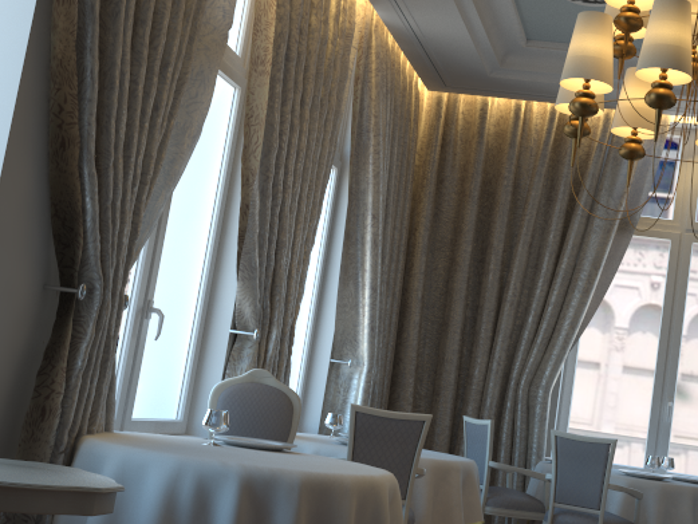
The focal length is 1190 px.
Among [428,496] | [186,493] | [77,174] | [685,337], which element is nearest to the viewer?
[186,493]

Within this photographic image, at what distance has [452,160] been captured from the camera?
1123cm

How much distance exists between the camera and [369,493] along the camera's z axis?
5.17 meters

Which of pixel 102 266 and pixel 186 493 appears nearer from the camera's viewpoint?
pixel 186 493

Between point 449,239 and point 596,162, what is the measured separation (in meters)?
1.56

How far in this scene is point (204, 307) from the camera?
759cm

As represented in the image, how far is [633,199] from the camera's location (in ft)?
35.3

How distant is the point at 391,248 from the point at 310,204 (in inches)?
91.4

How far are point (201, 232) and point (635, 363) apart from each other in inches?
423

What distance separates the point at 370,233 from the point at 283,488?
4.82 meters

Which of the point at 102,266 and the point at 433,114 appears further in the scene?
the point at 433,114

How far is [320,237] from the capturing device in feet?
32.7

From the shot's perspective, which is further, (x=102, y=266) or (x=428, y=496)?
(x=428, y=496)

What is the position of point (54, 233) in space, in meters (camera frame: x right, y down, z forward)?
(-1.27, -0.12, 5.33)

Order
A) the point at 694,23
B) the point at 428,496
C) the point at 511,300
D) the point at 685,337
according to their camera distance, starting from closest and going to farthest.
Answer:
the point at 694,23 → the point at 428,496 → the point at 511,300 → the point at 685,337

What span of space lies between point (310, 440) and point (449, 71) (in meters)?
4.12

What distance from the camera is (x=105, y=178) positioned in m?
5.31

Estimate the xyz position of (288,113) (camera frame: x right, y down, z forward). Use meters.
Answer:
(-0.38, -0.94, 7.58)

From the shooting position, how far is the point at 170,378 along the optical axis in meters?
7.66

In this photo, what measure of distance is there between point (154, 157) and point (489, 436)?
4.16m

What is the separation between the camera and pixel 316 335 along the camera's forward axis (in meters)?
9.96

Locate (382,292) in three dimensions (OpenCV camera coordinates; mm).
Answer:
(287, 260, 10102)

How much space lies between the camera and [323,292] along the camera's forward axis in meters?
9.99
